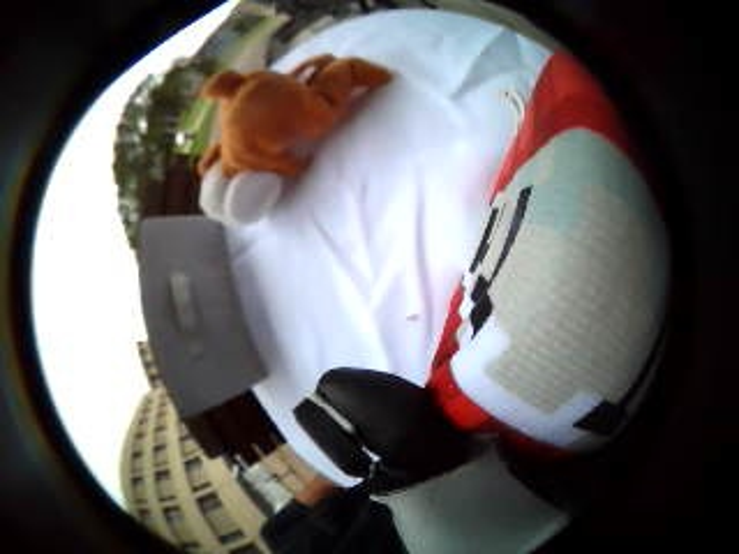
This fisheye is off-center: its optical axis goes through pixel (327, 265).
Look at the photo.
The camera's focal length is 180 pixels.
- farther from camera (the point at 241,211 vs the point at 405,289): The point at 241,211.
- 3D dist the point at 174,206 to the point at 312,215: 131.1 centimetres.
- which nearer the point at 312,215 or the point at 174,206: The point at 312,215.
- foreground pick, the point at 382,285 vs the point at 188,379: The point at 382,285.
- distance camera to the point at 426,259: 10.7 centimetres.
